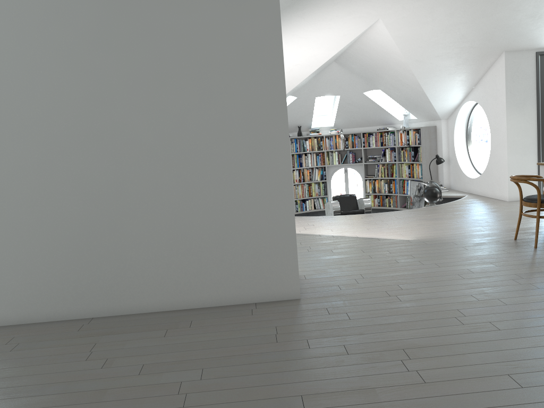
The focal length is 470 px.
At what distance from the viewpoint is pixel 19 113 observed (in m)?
3.56

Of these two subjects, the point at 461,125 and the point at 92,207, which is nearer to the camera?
the point at 92,207

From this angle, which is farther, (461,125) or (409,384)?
(461,125)

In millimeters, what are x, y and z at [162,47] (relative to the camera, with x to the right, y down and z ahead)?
(-831, -1078, 3567)

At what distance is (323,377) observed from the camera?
2534 millimetres

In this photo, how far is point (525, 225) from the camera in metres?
5.91

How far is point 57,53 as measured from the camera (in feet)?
11.6

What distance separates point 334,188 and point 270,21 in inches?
1310

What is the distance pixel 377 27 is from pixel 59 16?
4.74m

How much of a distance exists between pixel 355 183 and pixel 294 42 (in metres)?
30.6

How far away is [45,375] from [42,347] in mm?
469

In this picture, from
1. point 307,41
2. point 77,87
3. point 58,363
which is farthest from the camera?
point 307,41

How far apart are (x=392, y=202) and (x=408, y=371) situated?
9228mm

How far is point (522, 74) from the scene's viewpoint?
25.1 ft

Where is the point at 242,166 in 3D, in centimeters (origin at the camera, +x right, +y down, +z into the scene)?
(-23, -18, 369)

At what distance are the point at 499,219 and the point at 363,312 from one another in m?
3.91

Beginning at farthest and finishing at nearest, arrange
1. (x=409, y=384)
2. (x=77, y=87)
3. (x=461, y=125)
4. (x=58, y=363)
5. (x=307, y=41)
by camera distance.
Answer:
(x=461, y=125) > (x=307, y=41) > (x=77, y=87) > (x=58, y=363) > (x=409, y=384)

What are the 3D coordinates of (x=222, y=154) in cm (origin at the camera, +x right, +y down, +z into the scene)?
(-38, -27, 367)

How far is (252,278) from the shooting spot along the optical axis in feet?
12.4

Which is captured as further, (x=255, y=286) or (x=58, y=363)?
(x=255, y=286)

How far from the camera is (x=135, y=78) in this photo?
3.58 m

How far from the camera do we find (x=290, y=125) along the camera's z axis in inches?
460

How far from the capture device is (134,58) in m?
3.56
